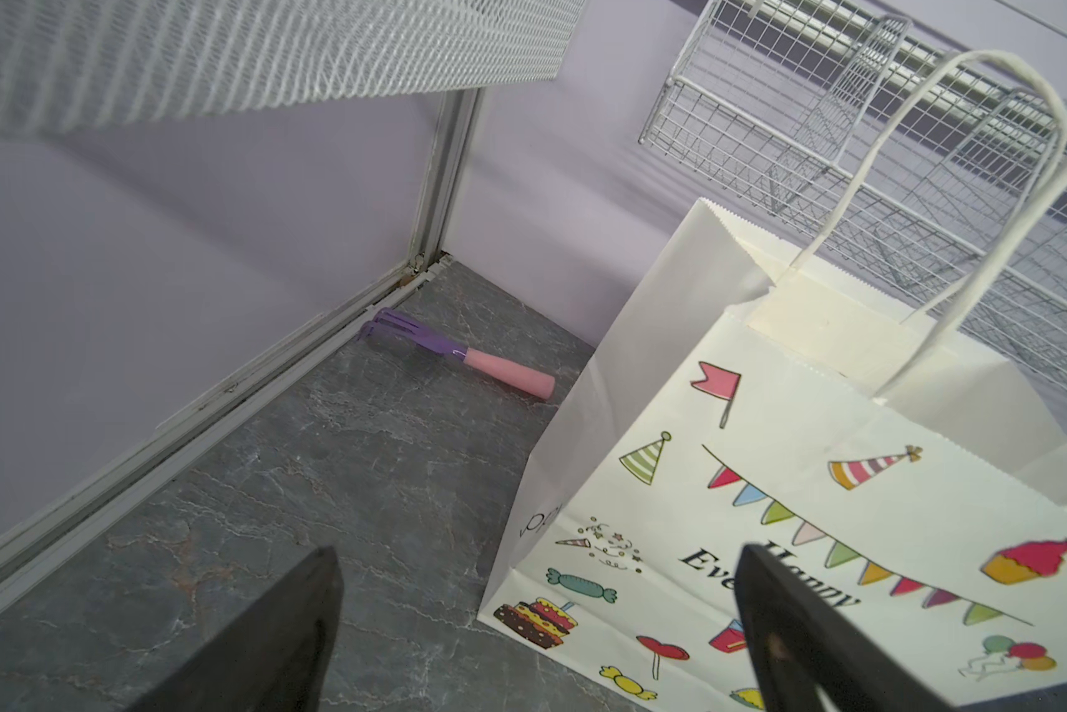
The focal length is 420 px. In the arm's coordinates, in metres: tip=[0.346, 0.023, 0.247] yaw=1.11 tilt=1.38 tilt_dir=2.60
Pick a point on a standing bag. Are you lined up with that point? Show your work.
Standing bag: at (832, 513)
Spot straight below the gripper: below the picture
Error right in the picture ≈ 0.137 m
Error up in the picture ≈ 0.047 m
Picture right, in the arm's axes = (cos(yaw), sin(yaw)) = (cos(1.11), sin(1.11)) = (0.445, 0.896)
Picture up, in the arm's axes = (-sin(yaw), cos(yaw)) = (-0.896, 0.445)
Move = error right × picture right + error up × picture up = 0.137 × (0.445, 0.896) + 0.047 × (-0.896, 0.445) = (0.019, 0.144) m
Target = tip + move = (0.346, 0.023) + (0.019, 0.144) = (0.365, 0.167) m
Length of the move = √(0.019² + 0.144²) = 0.145 m
Lined up (within 0.02 m)? 0.145 ≥ 0.02, so no
